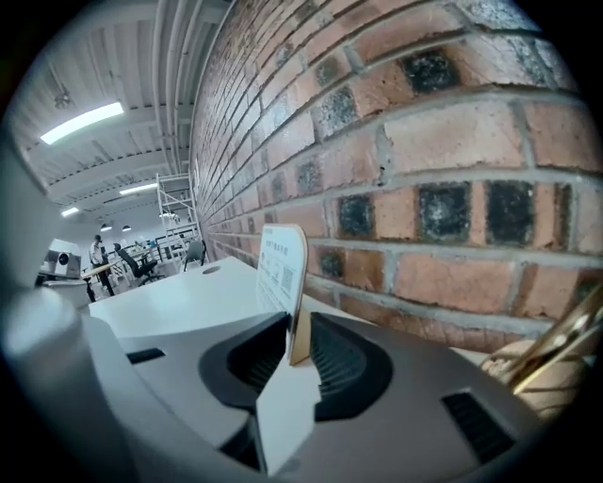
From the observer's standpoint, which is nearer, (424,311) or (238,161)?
(424,311)

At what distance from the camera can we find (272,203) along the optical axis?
263mm

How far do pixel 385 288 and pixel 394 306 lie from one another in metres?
0.02

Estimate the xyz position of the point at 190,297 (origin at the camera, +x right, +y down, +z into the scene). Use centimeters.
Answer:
(-23.8, 12.5, 25.0)

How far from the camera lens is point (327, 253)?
7.54 inches

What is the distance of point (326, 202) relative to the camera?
172mm

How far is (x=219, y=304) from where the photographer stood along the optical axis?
226mm

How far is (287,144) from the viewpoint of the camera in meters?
0.19

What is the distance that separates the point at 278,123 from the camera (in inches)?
7.65

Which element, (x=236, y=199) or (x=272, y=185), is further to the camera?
(x=236, y=199)

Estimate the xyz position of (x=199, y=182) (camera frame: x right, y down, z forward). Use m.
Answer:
(-1.048, -0.594, 1.229)

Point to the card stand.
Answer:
(283, 269)

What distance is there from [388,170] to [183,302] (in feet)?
1.31

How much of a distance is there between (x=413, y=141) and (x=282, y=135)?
0.612 ft

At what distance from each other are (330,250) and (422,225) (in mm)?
112

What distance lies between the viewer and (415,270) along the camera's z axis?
11.0 cm

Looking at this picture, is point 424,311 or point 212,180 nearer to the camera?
point 424,311

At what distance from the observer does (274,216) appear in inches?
10.60
